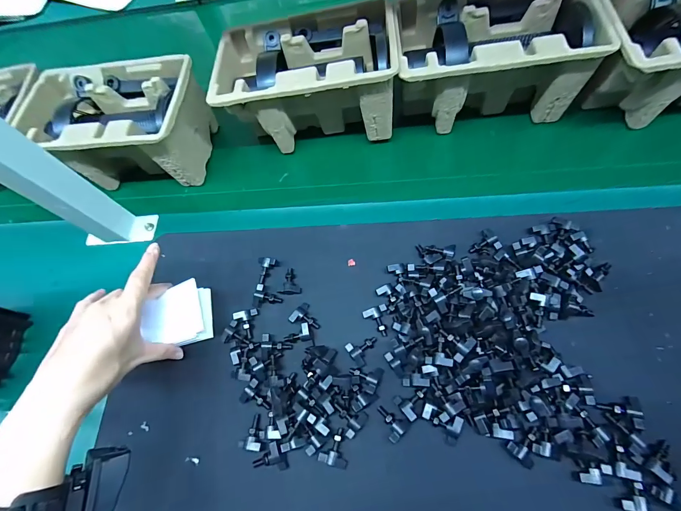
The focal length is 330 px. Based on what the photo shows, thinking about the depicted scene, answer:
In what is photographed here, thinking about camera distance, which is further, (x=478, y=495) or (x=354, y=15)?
(x=354, y=15)

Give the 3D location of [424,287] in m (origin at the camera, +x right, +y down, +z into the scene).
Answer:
(0.086, 0.033, 0.342)

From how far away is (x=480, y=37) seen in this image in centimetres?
41.4

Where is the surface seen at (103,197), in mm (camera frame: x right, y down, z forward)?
(-295, -72, 412)

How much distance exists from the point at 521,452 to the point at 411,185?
39.1cm

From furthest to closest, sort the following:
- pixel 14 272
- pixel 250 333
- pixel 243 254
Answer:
pixel 14 272 > pixel 243 254 > pixel 250 333

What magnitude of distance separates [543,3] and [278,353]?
1.633ft

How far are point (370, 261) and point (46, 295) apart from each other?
664 millimetres

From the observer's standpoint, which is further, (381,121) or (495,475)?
(381,121)

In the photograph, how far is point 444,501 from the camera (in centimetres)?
30.5

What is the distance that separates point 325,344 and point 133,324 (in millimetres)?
182

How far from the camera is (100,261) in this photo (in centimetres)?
71.2

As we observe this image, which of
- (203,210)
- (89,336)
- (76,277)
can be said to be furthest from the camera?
(76,277)

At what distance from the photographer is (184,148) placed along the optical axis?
17.11 inches

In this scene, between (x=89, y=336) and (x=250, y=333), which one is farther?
(x=250, y=333)

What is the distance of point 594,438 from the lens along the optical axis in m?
0.279

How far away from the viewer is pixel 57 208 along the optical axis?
1.233 ft

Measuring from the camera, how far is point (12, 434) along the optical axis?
0.229 meters

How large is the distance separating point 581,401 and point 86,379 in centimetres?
40.8

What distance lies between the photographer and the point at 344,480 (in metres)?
0.328

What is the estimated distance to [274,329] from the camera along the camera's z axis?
0.371m

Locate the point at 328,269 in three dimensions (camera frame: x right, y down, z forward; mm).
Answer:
(-14, 17, 394)

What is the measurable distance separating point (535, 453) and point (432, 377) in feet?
0.332
